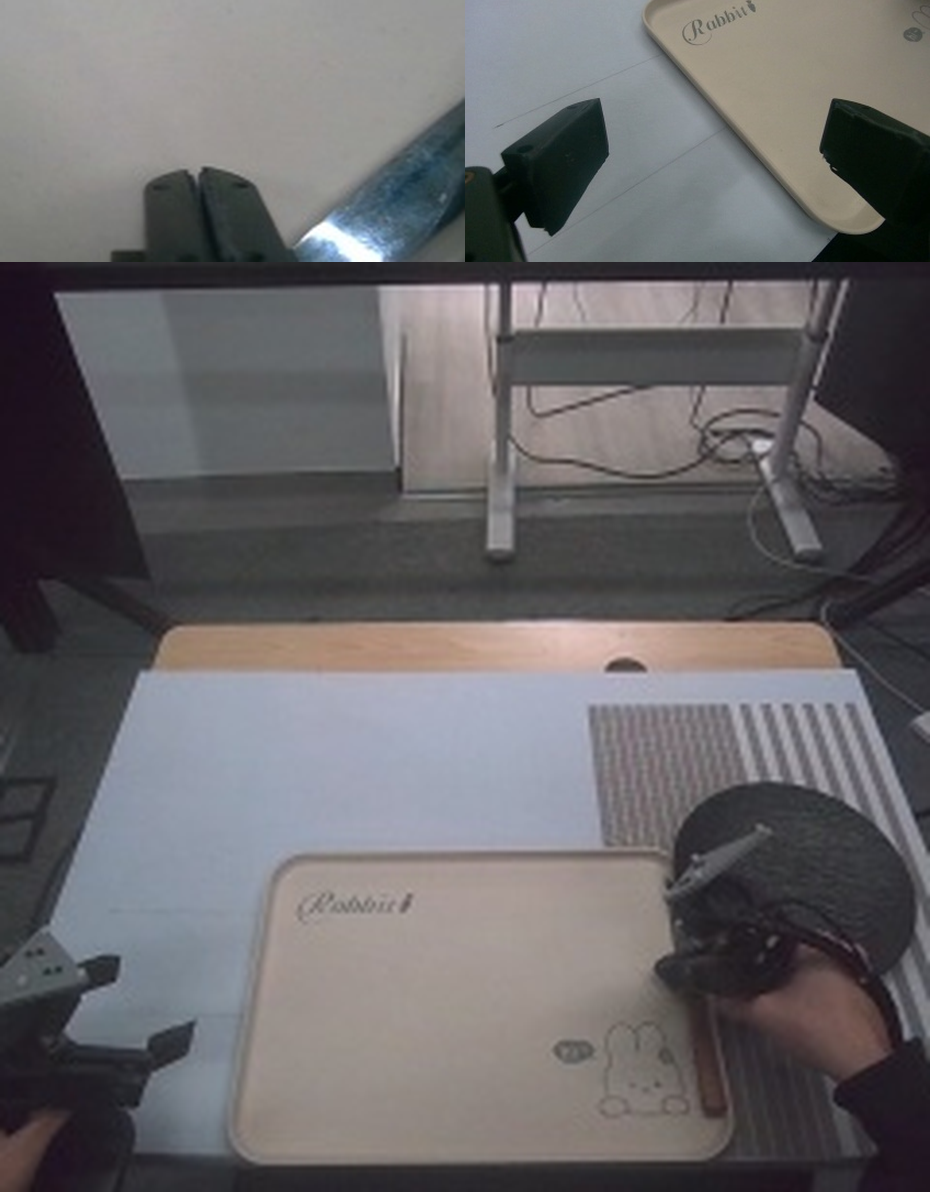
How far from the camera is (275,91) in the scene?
12.1cm

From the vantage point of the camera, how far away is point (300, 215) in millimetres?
116

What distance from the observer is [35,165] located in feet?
0.38

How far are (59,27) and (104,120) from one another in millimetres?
23

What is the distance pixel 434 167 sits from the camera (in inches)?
4.61

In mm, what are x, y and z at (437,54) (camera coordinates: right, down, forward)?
(40, -15, 123)

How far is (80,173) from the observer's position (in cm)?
11.7

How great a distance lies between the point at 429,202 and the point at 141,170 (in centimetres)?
5.6

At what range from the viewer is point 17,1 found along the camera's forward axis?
0.12 meters

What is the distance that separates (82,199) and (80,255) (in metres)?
0.01

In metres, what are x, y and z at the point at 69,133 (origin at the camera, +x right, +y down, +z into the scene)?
(-0.034, 0.001, 0.118)

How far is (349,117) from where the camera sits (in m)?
0.12

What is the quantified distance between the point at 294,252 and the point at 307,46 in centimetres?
4.5

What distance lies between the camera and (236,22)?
0.408 ft

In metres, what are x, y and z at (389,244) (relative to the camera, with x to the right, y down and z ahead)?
(0.028, 0.021, 0.108)

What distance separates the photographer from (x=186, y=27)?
124mm
